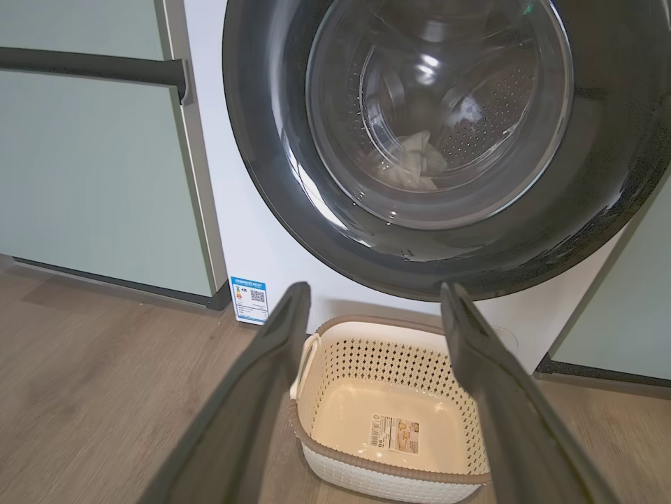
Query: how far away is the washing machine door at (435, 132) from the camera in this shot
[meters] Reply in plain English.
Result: That's 0.419 metres.
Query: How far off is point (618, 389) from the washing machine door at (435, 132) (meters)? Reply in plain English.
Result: About 0.645 metres.
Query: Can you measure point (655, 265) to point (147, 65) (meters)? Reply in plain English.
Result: Best guess: 0.738 metres.
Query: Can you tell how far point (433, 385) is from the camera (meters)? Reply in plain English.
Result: Roughly 0.597 metres from the viewpoint.
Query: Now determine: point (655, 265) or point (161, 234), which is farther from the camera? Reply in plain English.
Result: Point (161, 234) is the farther one.
